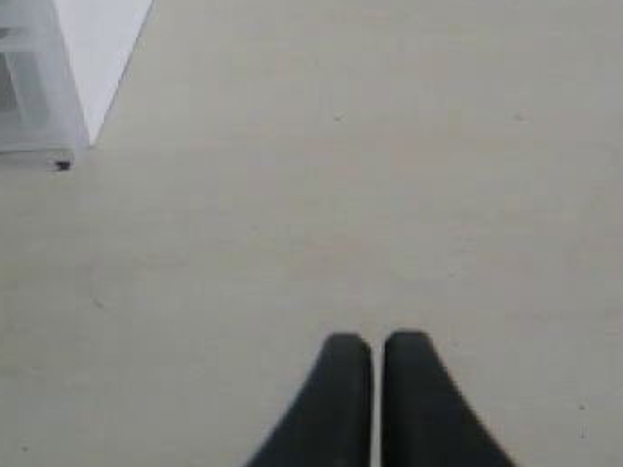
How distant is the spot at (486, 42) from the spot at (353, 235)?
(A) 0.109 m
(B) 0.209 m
(B) 0.209 m
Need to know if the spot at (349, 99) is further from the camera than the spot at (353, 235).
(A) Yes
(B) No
(A) Yes
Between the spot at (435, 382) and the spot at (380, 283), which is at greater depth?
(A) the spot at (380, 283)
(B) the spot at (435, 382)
(A) the spot at (380, 283)
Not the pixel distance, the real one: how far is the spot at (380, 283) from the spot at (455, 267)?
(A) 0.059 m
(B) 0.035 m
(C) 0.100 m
(B) 0.035 m
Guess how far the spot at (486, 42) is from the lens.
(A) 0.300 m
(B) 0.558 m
(B) 0.558 m
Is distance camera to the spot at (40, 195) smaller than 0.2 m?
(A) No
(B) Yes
(A) No
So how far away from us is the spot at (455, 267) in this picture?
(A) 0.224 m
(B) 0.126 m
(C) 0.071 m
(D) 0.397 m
(D) 0.397 m
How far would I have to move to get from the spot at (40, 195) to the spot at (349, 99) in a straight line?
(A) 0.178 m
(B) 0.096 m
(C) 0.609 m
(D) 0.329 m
(A) 0.178 m
